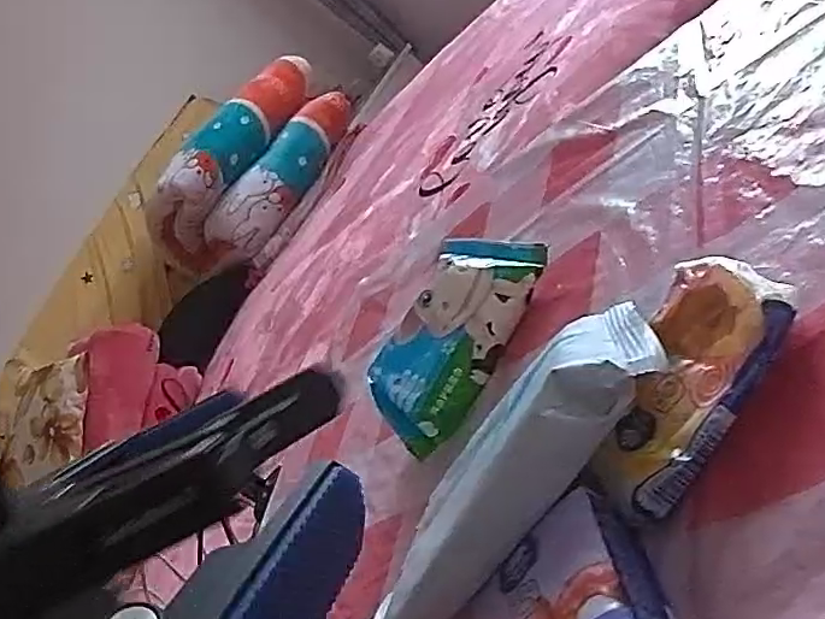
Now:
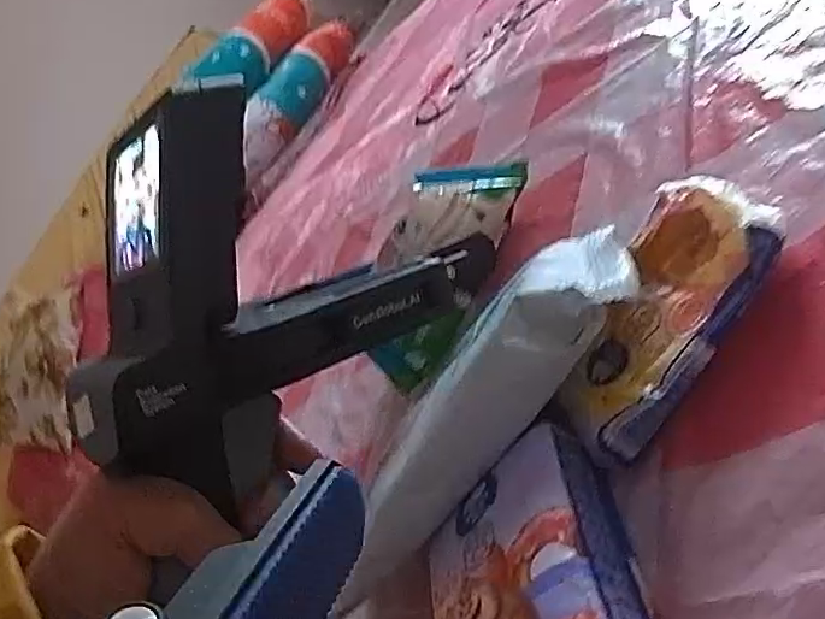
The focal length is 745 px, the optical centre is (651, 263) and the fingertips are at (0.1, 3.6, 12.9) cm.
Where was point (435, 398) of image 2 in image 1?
[474, 466]
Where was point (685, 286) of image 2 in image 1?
[706, 358]
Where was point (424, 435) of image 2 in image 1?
[465, 502]
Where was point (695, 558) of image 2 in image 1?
[728, 604]
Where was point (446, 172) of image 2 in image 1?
[465, 248]
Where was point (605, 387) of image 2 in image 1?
[635, 452]
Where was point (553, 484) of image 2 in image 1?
[593, 543]
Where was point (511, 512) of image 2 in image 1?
[554, 569]
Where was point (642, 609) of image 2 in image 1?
out of view
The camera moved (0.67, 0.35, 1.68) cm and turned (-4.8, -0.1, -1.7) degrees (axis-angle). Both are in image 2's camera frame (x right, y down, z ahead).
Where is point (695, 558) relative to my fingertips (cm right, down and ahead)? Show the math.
Match in image 1: (728, 604)
Lens distortion: too large to triangulate
Depth by eye ≈ 15.7 cm
Right of the camera ≈ 1.0 cm
Down from the camera ≈ 6.6 cm
From the fingertips = (right, down, depth) - fingertips = (1.0, 6.6, 15.7) - (0.1, 3.6, 12.9) = (0.9, 3.0, 2.8) cm
Would closing now pinch that exact spot? no
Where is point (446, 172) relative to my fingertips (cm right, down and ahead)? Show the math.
Match in image 1: (465, 248)
Lens distortion: too large to triangulate
Depth by eye ≈ 34.3 cm
Right of the camera ≈ -9.8 cm
Down from the camera ≈ -4.3 cm
From the fingertips = (right, down, depth) - fingertips = (-9.8, -4.3, 34.3) - (0.1, 3.6, 12.9) = (-9.9, -7.9, 21.4) cm
Would closing now pinch that exact spot? no
